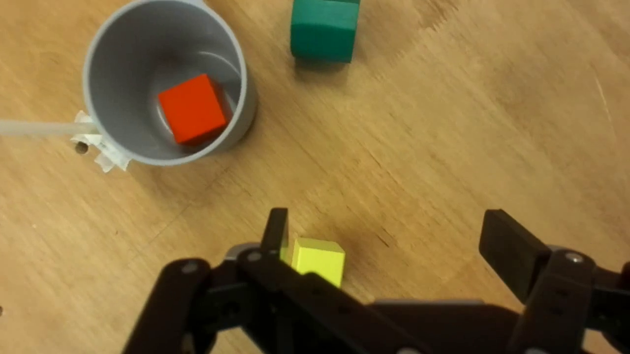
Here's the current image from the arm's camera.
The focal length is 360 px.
> the red square-faced block at <191, 101> how wide
(in centimeters)
3.5
> dist the green block at <325, 18> to the red square-faced block at <191, 101>? (in centimeters)
9.1
> Report the depth value at the green block at <325, 18>. (in centimeters)
20.2
> Estimate how far from the lens the yellow block at <318, 254> is. (in centimeters)
21.4
